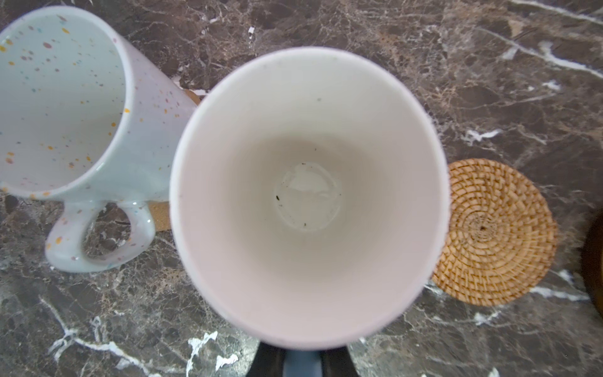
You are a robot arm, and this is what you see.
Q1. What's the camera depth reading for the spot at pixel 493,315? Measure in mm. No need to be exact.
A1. 166

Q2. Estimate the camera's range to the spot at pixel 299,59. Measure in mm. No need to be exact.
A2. 62

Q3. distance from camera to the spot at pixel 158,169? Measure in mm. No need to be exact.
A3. 125

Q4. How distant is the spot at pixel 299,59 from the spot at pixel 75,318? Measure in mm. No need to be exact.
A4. 289

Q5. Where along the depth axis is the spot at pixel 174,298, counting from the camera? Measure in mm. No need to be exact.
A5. 190

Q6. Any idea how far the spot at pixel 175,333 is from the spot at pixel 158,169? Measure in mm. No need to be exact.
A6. 147

